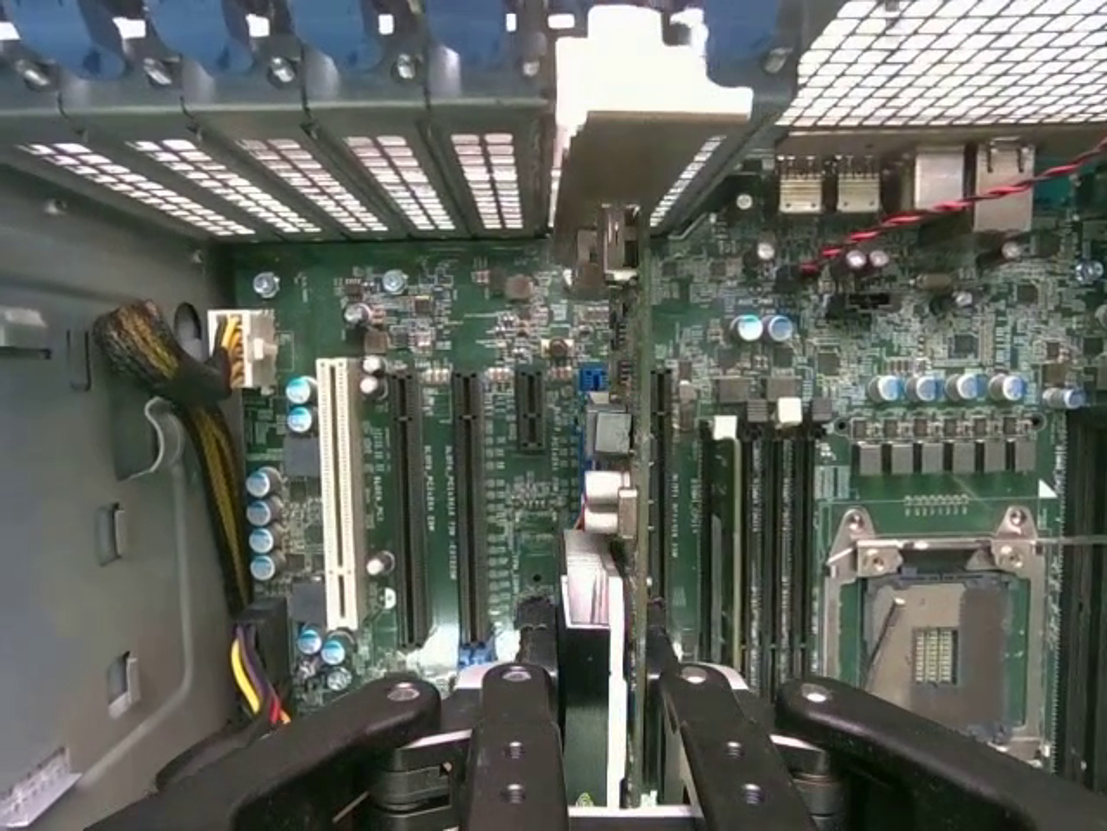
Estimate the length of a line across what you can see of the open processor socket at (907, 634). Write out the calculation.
Actual size ≈ 7.7 cm
Edge pixels: (822, 635), (1045, 633)
Size in the image = √((1045 − 822)² + (635 − 633)²) = 223 px
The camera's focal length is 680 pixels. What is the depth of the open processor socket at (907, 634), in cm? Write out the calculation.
Distance = focal length × actual size / size in the image = 680 × 7.7 / 223 = 23.5 cm
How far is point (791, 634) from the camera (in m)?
0.23
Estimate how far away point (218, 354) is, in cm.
18.3
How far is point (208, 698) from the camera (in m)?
0.21
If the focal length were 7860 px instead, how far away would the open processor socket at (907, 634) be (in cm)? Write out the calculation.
Distance = focal length × actual size / size in the image = 7860 × 7.7 / 223 = 271.4 cm
